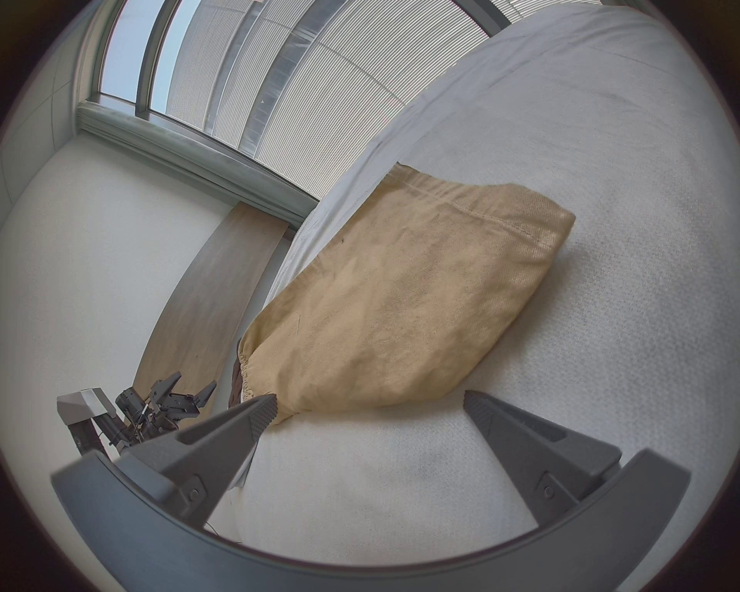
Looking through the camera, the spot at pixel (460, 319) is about 85 millimetres away.
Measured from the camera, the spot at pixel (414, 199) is 184 millimetres away.
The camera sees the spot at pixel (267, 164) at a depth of 1028 millimetres.
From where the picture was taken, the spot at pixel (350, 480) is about 113 millimetres away.
